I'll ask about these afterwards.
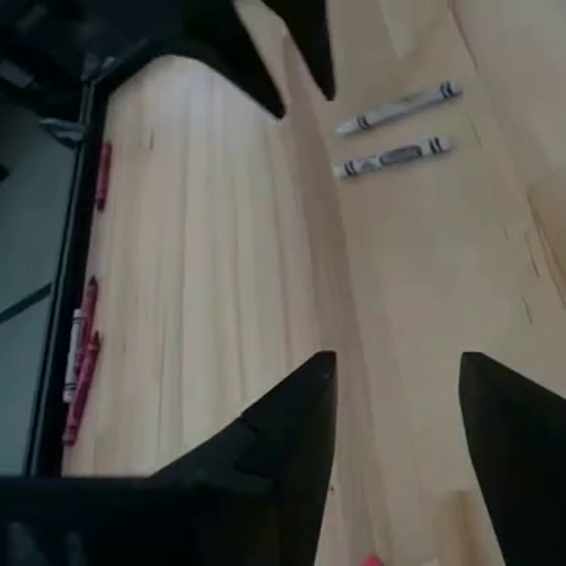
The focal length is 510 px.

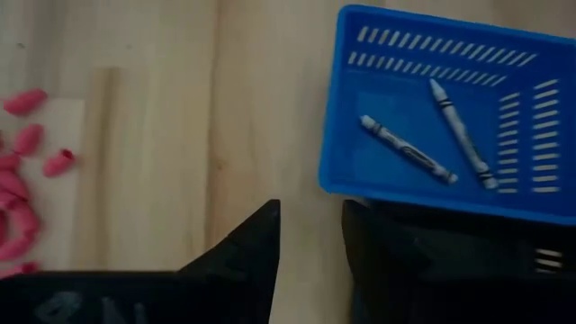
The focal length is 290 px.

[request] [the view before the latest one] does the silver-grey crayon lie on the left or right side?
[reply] right
